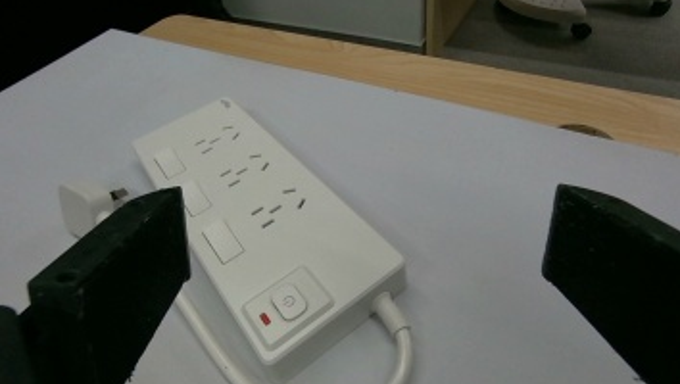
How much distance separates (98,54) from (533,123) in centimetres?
47.5

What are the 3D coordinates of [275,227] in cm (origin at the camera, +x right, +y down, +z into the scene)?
(-3.7, 2.0, 23.8)

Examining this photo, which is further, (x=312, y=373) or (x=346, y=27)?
(x=346, y=27)

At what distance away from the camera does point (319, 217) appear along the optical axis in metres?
0.239

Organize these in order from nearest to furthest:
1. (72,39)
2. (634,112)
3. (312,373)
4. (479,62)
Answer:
(312,373)
(634,112)
(72,39)
(479,62)

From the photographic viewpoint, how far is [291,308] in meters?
0.200

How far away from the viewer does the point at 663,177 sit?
0.263m

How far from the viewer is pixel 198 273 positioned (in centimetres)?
25.3

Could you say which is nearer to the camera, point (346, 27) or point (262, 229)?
point (262, 229)

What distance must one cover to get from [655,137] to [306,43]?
0.350 metres

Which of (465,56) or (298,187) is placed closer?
(298,187)

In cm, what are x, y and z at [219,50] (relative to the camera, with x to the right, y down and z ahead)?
(-14.4, -17.0, 49.1)

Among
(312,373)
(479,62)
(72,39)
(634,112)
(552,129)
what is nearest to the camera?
(312,373)

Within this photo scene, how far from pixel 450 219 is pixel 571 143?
111 mm

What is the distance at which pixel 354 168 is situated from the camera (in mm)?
300

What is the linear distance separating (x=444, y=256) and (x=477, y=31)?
5.197 ft

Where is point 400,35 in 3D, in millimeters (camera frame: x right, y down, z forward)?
(213, -555, 1461)

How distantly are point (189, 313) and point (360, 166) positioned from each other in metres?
0.149

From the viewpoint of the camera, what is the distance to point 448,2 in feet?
4.770

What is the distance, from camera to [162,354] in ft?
0.719

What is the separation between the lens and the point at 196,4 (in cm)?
136.0

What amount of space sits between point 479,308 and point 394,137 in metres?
0.145

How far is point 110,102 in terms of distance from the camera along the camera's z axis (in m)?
0.403
